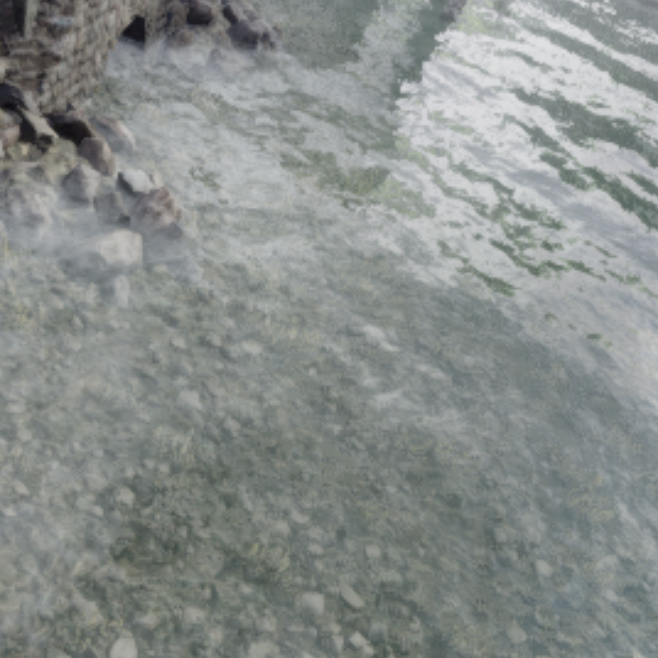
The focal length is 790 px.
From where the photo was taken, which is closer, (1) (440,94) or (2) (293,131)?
(2) (293,131)

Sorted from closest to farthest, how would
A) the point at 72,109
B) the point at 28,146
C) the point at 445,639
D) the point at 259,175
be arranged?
the point at 445,639 → the point at 28,146 → the point at 72,109 → the point at 259,175

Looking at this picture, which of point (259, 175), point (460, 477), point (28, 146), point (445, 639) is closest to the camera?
point (445, 639)

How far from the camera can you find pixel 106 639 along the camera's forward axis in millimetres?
4921

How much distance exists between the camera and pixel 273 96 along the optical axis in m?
15.2

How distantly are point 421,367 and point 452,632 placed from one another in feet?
12.7

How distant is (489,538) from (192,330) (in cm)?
370

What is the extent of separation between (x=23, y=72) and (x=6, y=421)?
5.18 m

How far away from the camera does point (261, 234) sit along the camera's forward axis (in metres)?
10.9

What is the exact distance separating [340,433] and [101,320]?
2.71m

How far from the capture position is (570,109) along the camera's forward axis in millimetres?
22581

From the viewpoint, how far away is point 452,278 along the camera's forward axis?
12328 millimetres

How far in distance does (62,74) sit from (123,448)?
5682 mm

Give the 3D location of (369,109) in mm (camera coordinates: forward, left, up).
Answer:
(16745, -546, 4016)

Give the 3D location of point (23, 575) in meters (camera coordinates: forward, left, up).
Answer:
(5.17, 2.19, -1.76)

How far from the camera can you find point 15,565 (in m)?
5.20

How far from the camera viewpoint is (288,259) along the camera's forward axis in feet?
35.2

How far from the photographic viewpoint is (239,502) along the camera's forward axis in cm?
681

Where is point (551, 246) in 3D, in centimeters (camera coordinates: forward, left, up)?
(1467, -345, 117)

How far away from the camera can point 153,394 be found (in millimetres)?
7378

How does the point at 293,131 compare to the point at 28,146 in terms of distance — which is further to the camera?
the point at 293,131

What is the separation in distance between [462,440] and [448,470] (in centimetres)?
63

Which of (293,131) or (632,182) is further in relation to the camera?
(632,182)
